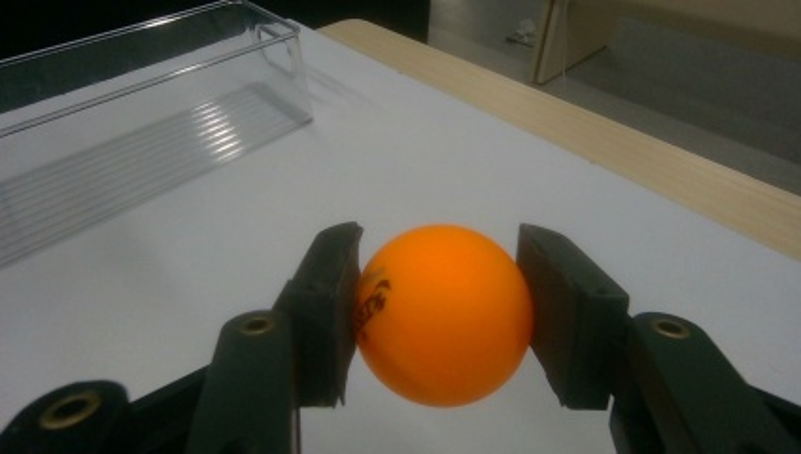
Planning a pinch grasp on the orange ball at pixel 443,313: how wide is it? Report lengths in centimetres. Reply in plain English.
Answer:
A grasp on the orange ball at pixel 443,313 requires a jaw opening of about 4 centimetres.
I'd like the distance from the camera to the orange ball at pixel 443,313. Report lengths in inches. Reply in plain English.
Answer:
From the viewpoint of this photo, the orange ball at pixel 443,313 is 3 inches away.
